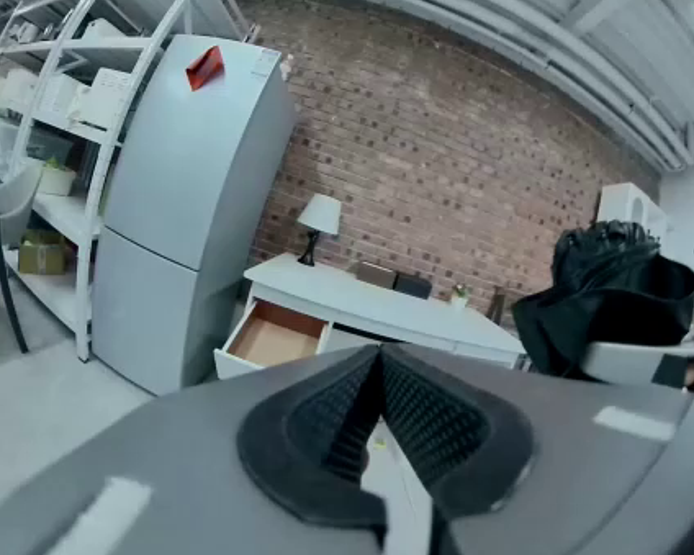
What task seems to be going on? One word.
Tidying

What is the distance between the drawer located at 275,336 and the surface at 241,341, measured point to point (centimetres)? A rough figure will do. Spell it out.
Fourteen centimetres

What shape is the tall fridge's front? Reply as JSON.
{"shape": "rectangular"}

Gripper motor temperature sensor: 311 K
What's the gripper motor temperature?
The gripper motor temperature is 311 K.

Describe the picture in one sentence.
A tilted wide-angle view from above a gripper shows a room with a brick wall, a tall silver fridge, white shelving, and a white desk with a lamp and an open drawer.

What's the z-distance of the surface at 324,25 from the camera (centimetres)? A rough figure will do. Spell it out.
One hundred twelve centimetres

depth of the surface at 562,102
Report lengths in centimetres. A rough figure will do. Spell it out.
One hundred nineteen centimetres

